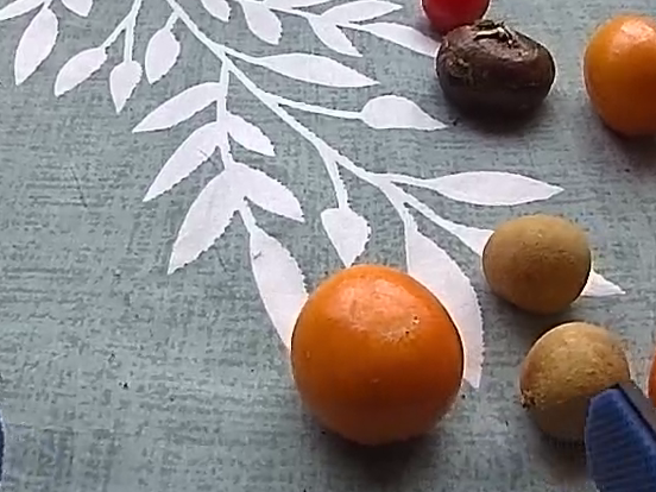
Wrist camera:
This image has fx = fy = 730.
If the gripper picked up the dark brown fruit at pixel (494,73), would it bring it closer to the camera or farther from the camera to place it at the large orange at pixel (376,352)?
a: closer
b: farther
Answer: a
What horizontal direction, left or right, takes the large orange at pixel (376,352) to the dark brown fruit at pixel (494,73) in this picture?
a: left
b: right
Answer: b
In terms of width, is the large orange at pixel (376,352) smaller than 7 centimetres?
a: No
b: Yes
Answer: b
